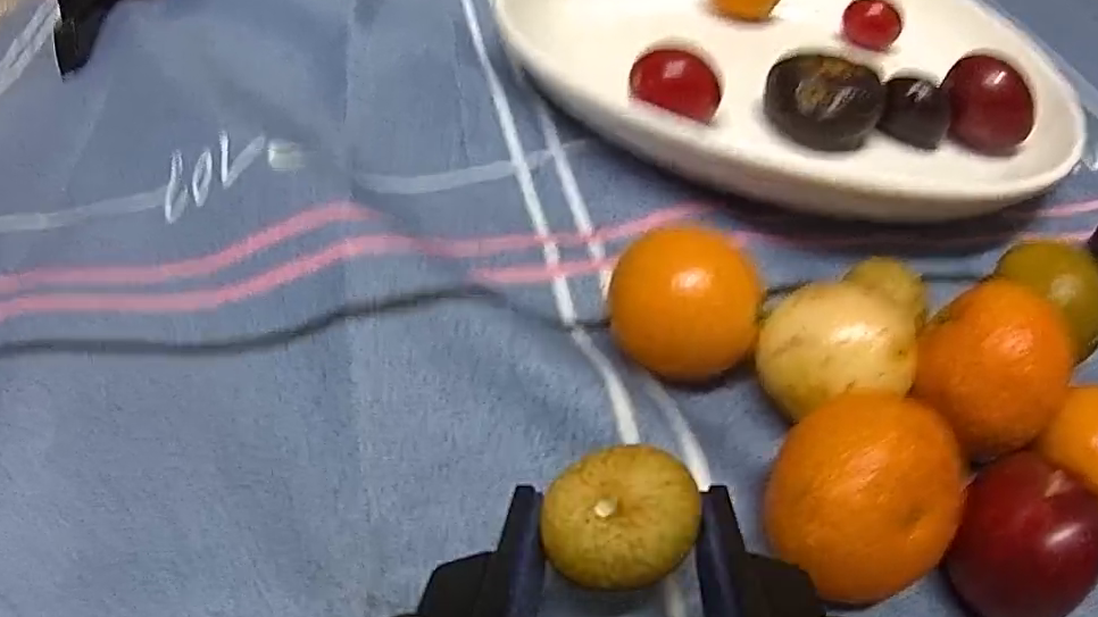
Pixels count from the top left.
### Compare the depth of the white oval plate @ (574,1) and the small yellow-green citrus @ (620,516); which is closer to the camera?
the small yellow-green citrus

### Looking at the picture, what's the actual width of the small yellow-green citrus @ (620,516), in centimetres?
around 2.6 cm

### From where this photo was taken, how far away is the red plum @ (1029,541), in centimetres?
around 11.9 cm

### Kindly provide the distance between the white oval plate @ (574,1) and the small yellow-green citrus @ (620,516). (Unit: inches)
around 10.1 in

